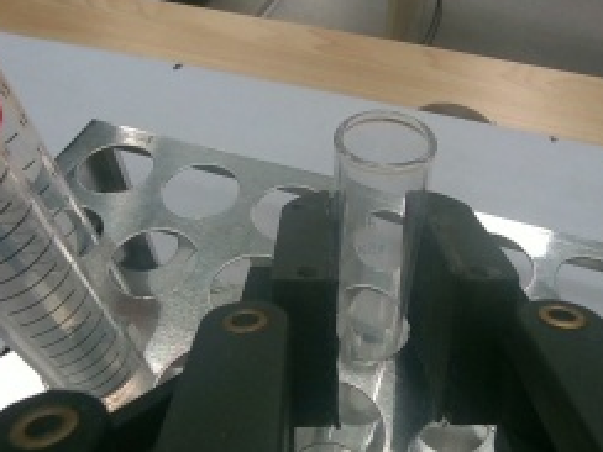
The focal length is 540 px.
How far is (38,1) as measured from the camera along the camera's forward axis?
392 millimetres

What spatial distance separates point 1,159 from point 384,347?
62 millimetres

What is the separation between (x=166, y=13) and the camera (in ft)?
1.254

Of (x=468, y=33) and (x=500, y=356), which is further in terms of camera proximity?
(x=468, y=33)

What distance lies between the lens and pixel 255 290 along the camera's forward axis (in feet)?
0.299

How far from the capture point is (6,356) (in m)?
0.103

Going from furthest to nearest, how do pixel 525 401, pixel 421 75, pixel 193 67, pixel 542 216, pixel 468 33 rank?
pixel 468 33 → pixel 421 75 → pixel 193 67 → pixel 542 216 → pixel 525 401

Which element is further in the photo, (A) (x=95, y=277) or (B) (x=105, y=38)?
(B) (x=105, y=38)

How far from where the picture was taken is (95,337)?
80 millimetres

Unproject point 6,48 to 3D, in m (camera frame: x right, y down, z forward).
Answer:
(-0.164, -0.099, 0.312)

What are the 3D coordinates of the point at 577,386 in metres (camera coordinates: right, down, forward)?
(0.031, 0.018, 0.058)

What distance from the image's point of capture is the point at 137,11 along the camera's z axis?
1.258ft

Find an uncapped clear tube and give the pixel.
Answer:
[381,159]

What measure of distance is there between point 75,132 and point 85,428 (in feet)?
0.758

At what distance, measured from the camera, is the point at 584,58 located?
1.592m

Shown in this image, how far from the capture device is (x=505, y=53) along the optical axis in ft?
5.257

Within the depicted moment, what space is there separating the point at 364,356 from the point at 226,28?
12.81 inches

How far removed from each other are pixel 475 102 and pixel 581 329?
0.882 ft
